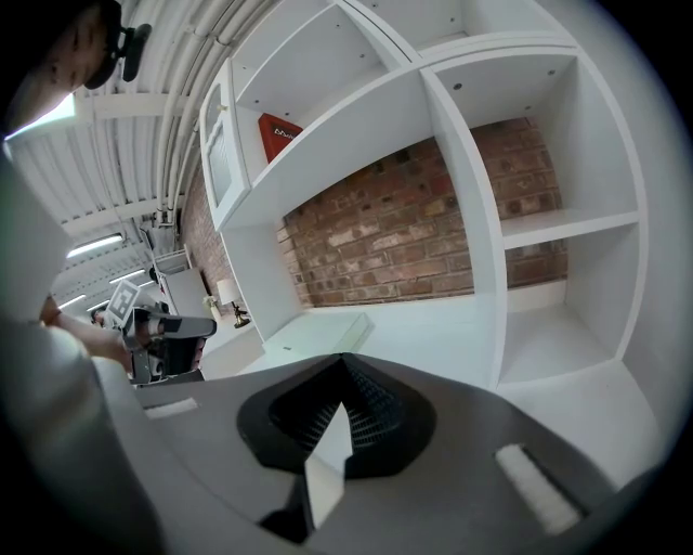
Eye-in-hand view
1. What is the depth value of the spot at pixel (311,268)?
75.3 cm
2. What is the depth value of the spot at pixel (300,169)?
34.0 cm
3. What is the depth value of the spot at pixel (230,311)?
162.9 cm
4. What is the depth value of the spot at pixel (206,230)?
142.0 cm
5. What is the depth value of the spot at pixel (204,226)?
143.3 cm
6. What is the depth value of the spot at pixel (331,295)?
73.9 cm
